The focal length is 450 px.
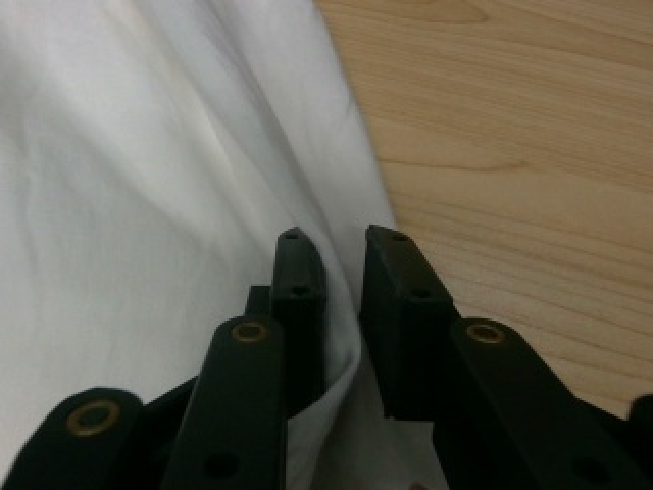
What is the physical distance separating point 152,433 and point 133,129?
0.080m

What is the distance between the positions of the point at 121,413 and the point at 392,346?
0.043 m

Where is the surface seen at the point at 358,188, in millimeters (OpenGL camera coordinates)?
(8, 14, -112)

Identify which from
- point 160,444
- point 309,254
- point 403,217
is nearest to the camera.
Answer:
point 160,444

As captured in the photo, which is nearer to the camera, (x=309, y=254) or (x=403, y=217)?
(x=309, y=254)

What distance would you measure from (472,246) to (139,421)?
9.7 cm

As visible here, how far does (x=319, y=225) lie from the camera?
0.330 feet

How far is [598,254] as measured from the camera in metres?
0.129

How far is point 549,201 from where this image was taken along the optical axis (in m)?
0.134

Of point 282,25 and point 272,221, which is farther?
point 282,25

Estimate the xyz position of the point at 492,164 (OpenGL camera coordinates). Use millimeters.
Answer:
(50, 24, -137)

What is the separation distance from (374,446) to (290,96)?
0.312 feet

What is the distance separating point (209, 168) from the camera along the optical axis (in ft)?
0.350

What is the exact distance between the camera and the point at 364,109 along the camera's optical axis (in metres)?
0.138

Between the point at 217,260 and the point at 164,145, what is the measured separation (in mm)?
35

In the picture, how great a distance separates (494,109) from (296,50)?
0.217ft

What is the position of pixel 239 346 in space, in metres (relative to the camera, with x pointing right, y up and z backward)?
(-0.013, -0.015, -0.067)

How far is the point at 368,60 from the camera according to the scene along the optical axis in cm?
15.0

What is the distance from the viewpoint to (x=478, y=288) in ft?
0.395

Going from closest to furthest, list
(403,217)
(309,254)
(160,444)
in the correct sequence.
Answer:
1. (160,444)
2. (309,254)
3. (403,217)

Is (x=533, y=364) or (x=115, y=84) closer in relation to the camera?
(x=533, y=364)

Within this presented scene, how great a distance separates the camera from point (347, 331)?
92mm

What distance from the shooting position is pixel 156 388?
86 millimetres
